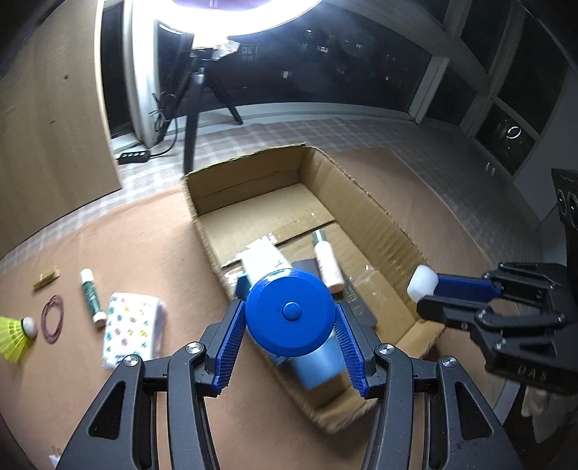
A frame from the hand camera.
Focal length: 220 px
Of the point at (279, 183) and the patterned tissue pack seen at (132, 329), the one in front from the camera's view is the patterned tissue pack seen at (132, 329).
The real-world distance between the round blue disc seen at (290, 312) and the patterned tissue pack seen at (132, 329) is approximately 0.144 m.
The point at (316, 132) and the point at (141, 106) sit about 0.355 m from each other.
